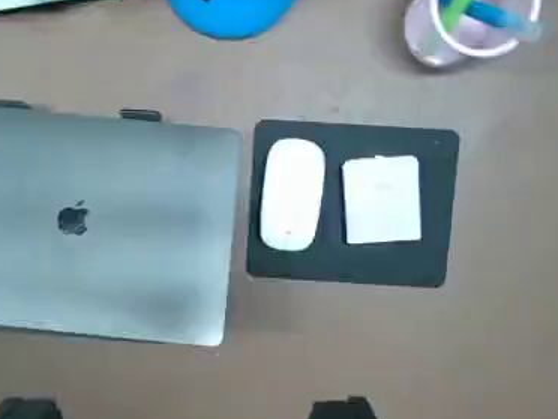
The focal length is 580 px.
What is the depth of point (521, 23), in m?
0.47
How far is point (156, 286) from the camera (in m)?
0.54
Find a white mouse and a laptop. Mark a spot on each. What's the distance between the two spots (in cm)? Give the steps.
White mouse: at (294, 177), depth ≈ 57.5 cm
Laptop: at (60, 223), depth ≈ 55.0 cm
Gap across the image ≈ 22.9 cm
Depth gap = 57.5 − 55.0 = 2.5 cm
Straight-line distance = √(gap across the image² + depth gap²) = √(22.9² + 2.5²) = 23.0 cm
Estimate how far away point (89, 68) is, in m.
0.60
